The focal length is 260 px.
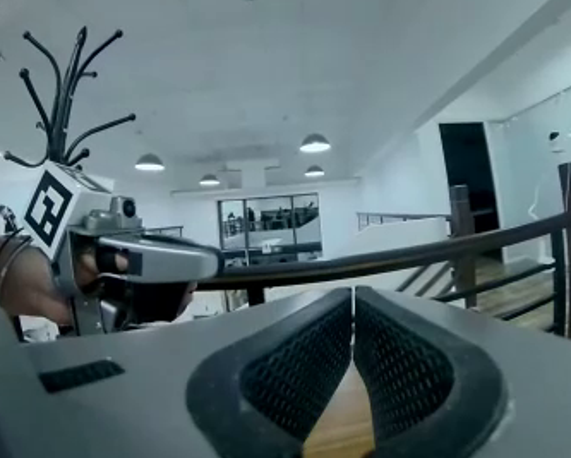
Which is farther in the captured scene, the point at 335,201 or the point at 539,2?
the point at 335,201

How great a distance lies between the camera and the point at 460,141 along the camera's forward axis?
3348 mm

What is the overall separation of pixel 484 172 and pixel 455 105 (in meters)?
1.252

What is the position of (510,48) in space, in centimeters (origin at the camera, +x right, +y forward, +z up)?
(150.1, 104.0, 117.4)

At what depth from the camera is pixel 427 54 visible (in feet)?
6.492

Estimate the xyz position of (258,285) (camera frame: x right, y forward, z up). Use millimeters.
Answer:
(-103, 1002, -209)

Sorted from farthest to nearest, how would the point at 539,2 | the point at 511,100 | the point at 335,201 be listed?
the point at 335,201 → the point at 511,100 → the point at 539,2

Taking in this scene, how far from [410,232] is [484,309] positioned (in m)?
1.162

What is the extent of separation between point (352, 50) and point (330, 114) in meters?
1.920

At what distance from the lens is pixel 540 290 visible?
2086 millimetres

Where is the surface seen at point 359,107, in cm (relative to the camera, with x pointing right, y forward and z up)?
(146.7, 478.9, 249.9)

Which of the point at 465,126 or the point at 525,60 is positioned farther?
the point at 465,126

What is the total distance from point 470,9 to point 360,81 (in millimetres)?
2924

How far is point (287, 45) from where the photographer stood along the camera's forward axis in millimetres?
3073

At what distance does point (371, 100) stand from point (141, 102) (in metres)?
4.250

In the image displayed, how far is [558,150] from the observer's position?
2.767 ft

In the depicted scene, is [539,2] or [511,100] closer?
[539,2]

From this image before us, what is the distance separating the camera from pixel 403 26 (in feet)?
7.607

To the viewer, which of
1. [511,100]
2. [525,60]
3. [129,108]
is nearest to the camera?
[525,60]

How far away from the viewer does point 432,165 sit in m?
3.260

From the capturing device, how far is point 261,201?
691.6cm

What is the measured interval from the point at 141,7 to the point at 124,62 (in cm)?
122.6

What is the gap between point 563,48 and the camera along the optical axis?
1.481 metres
